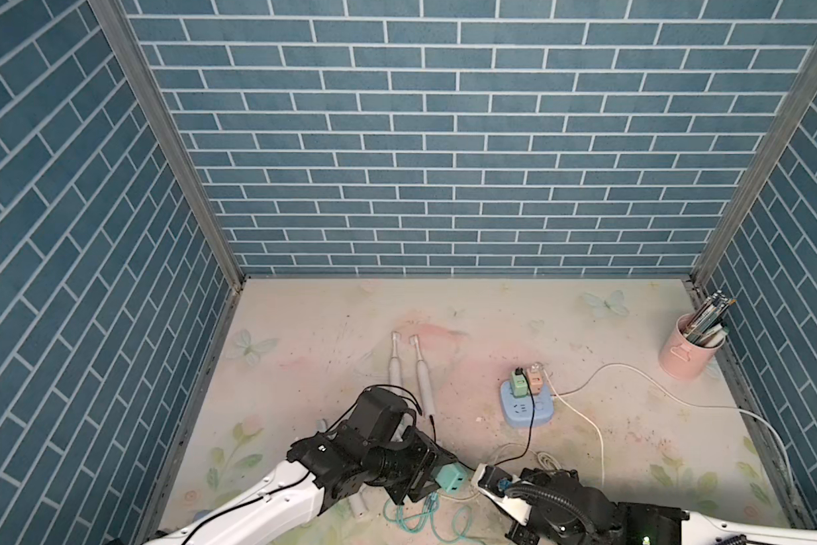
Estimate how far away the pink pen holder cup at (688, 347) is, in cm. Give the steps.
Physical size ≈ 13.3 cm
Endpoints: (671, 374), (706, 320)
Size in the image = √((706 − 671)² + (374 − 320)²) = 64 px
Focal length ≈ 490 px
Depth = focal length × physical size ÷ size in the image = 490 × 13.3 ÷ 64 = 101.8 cm
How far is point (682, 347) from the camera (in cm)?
98.2
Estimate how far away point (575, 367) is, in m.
1.06
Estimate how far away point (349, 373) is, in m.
1.06
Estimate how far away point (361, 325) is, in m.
1.14
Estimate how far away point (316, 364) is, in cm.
106.3
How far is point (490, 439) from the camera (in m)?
0.96
